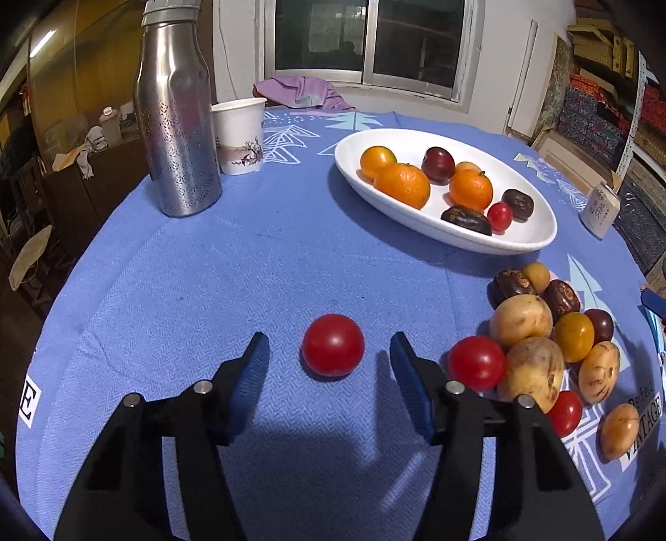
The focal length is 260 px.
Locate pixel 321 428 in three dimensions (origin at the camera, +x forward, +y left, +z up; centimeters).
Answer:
(10.6, 0.3, -7.3)

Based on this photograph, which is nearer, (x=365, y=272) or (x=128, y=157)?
(x=365, y=272)

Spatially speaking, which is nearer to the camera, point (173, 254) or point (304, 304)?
point (304, 304)

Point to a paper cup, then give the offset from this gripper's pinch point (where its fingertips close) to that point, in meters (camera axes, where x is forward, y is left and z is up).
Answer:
(239, 135), offset (0.104, 0.096, 0.183)

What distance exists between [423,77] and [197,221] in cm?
152.8

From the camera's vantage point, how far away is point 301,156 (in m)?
0.303

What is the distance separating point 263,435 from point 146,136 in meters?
0.232

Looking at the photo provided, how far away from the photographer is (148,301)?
144 millimetres

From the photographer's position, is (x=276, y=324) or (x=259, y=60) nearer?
(x=276, y=324)

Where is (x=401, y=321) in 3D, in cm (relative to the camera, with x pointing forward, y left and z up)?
(15.0, -4.4, -2.9)

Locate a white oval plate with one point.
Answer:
(537, 241)

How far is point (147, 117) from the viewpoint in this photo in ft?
0.451

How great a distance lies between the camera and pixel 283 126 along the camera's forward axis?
1.305 ft

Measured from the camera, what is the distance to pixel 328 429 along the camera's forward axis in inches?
4.17

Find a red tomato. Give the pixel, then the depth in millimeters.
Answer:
[332, 351], 109 millimeters

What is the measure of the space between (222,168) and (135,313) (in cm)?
20.1

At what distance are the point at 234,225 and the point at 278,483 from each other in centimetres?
19.0

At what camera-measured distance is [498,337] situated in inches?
4.87

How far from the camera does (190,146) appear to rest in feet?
0.577

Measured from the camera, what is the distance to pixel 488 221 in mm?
176

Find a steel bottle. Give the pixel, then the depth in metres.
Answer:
(177, 112), 0.147 metres
